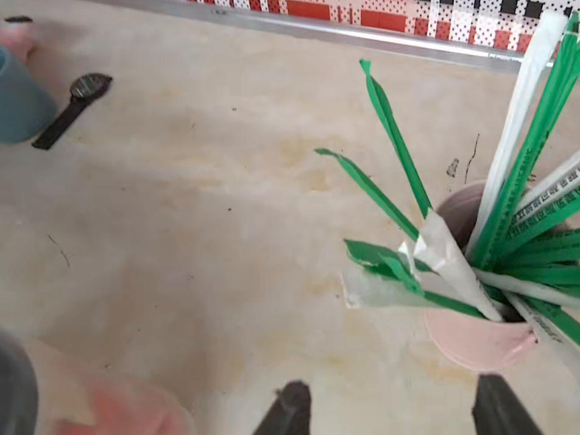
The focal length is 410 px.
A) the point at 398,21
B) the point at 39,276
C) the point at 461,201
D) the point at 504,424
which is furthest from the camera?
the point at 398,21

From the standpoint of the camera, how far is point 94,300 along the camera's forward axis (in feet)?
1.399

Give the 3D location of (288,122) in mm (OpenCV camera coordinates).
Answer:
(2, -102, 476)

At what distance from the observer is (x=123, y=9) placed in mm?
654

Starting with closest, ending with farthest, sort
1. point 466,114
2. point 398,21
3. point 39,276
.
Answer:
point 466,114, point 39,276, point 398,21

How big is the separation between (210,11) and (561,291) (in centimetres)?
61.7

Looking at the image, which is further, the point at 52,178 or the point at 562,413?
the point at 52,178

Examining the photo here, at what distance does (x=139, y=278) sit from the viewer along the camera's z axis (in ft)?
1.397

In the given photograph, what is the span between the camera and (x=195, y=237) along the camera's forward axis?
0.431m

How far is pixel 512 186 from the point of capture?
9.11 inches

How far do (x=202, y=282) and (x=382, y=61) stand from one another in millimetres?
315

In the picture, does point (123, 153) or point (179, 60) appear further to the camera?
point (179, 60)

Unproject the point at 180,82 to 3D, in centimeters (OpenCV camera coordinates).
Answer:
(-13.1, -16.0, 55.1)

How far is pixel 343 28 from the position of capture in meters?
0.564

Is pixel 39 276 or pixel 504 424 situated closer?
pixel 504 424

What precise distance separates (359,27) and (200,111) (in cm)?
24.4

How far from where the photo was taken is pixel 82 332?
0.414m

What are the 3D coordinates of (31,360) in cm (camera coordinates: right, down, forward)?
(-10.7, 5.7, 21.5)

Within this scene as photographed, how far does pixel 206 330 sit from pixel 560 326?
0.287 m

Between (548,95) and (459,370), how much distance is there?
0.679 ft

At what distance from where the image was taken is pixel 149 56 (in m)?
0.589

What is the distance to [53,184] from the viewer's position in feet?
1.671

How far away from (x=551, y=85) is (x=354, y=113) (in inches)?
10.72
